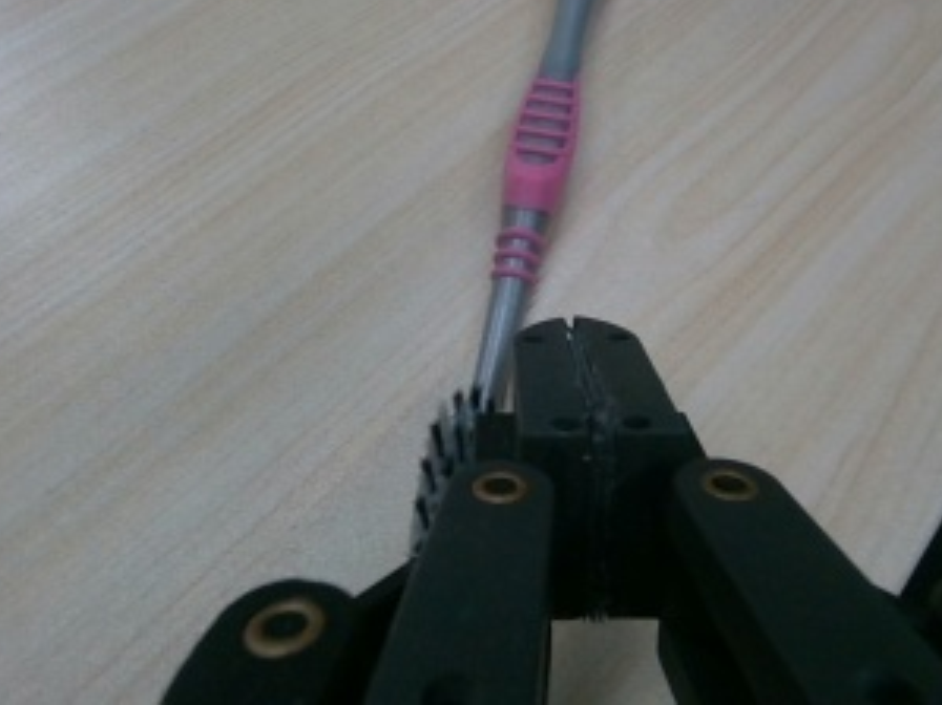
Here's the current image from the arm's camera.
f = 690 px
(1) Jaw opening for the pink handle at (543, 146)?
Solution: 0.012 m.
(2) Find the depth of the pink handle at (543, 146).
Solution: 0.135 m.
